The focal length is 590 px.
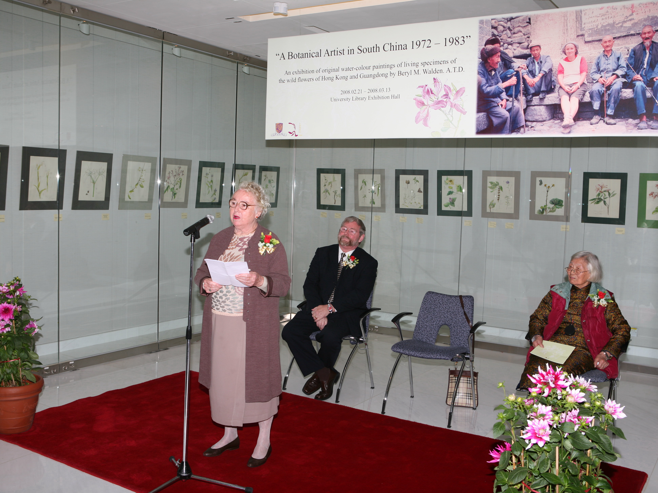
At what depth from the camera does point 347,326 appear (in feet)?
17.2

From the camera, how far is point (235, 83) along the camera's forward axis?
742 centimetres

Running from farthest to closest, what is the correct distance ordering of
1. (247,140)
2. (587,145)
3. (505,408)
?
(247,140) > (587,145) > (505,408)

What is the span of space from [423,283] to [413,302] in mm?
274

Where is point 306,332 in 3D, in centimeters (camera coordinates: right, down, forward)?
(-20, 77, 527)

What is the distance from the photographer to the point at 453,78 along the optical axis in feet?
15.7

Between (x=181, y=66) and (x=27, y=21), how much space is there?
1.81 m

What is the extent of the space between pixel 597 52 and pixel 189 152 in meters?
4.45

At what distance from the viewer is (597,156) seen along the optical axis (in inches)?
251

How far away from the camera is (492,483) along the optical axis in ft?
11.6

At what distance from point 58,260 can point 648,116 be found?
16.9 ft

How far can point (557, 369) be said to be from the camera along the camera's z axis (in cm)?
231

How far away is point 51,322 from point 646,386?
19.0ft

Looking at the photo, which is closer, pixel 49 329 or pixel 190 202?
pixel 49 329

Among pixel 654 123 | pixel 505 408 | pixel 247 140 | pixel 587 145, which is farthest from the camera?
pixel 247 140

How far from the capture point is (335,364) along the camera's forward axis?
20.2ft

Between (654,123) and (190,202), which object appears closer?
(654,123)

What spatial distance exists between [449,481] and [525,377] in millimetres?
1182

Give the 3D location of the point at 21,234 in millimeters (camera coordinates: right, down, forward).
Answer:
(-2741, -106, 5241)

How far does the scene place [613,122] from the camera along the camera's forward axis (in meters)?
4.31

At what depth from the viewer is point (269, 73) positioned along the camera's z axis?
5.65 m

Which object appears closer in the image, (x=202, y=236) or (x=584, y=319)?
(x=584, y=319)

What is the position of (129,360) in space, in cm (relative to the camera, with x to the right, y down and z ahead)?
(-209, 119, 616)
